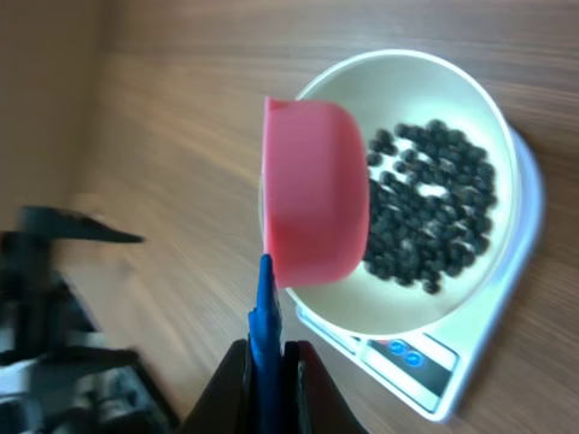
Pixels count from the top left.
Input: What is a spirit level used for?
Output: Checking if a surface is level
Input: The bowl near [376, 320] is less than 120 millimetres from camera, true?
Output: no
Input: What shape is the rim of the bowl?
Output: Round
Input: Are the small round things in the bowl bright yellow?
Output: No, the small round things in the bowl are black.
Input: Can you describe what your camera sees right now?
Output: I'm looking down at a brown, wood-grain surface with a pale bowl holding small black balls, which sits on a flat device that looks like a kitchen scale. A pink object on a blue stem is in front of the bowl, partly covering it. Some blurry dark shapes are at the left, and dark gripper parts show at the bottom edge.
